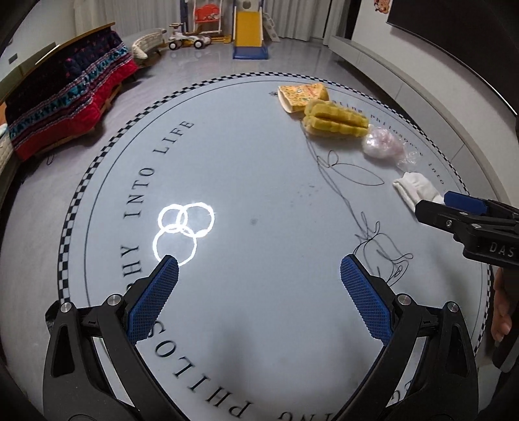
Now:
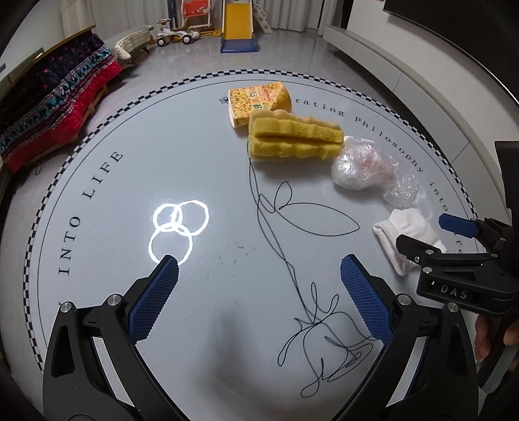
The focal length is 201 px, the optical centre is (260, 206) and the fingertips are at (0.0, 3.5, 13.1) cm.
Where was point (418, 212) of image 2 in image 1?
[422, 175]
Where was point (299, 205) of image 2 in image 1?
[344, 165]
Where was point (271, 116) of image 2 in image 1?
[324, 103]
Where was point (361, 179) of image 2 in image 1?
[382, 150]
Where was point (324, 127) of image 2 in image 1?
[356, 115]
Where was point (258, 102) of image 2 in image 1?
[304, 97]
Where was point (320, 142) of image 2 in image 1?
[355, 125]
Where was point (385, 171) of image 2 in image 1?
[397, 146]
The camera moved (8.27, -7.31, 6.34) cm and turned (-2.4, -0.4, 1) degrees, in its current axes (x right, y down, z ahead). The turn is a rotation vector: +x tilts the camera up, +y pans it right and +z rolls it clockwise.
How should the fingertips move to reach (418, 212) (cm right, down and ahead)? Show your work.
Same point in image 1: (422, 175)
Lens distortion: too large to triangulate
Depth by eye: about 17.8 cm
Right of the camera: about 18.1 cm
Down from the camera: about 0.6 cm
From the fingertips = (right, down, depth) - fingertips = (18.1, 0.6, 17.8) - (0.0, 3.5, 13.1) = (18.1, -2.9, 4.7) cm
Is that point where the fingertips would close? no
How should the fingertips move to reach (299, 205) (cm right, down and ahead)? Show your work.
Same point in image 1: (344, 165)
Lens distortion: too large to triangulate
Depth by eye: about 20.4 cm
Right of the camera = (x - centre x) * depth / focal length = (299 - 260) * 20.4 / 201 = 4.0 cm
Down from the camera = (y - centre y) * depth / focal length = (205 - 206) * 20.4 / 201 = -0.1 cm
From the fingertips = (right, down, depth) - fingertips = (4.0, -0.1, 20.4) - (0.0, 3.5, 13.1) = (4.0, -3.6, 7.3) cm
Is that point where the fingertips would close? no
